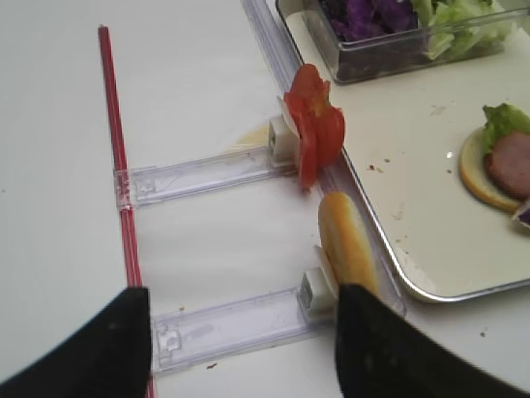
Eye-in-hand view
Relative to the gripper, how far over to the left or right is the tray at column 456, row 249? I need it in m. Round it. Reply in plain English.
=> Laterally, the tray at column 456, row 249 lies away from the gripper tips by 0.16 meters right.
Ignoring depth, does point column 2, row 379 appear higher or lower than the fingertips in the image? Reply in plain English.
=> Point column 2, row 379 is lower in the image.
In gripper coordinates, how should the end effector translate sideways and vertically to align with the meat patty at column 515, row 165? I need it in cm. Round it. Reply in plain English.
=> The sideways and vertical offset from the gripper's axis to the meat patty at column 515, row 165 is 21 centimeters right and 3 centimeters down.
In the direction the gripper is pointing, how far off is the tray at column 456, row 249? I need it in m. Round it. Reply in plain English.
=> Moving straight along its axis, the tool tip reaches the level of the tray at column 456, row 249 after 0.22 meters.
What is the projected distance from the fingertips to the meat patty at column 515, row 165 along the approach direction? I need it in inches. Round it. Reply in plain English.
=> The approach-axis offset between the TCP and the meat patty at column 515, row 165 is 10 inches.
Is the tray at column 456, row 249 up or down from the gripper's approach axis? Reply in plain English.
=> To aim directly at the tray at column 456, row 249, the end effector must shift, in its own frame, down.
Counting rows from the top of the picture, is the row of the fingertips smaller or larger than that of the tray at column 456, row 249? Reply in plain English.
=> The row number is larger for the fingertips.
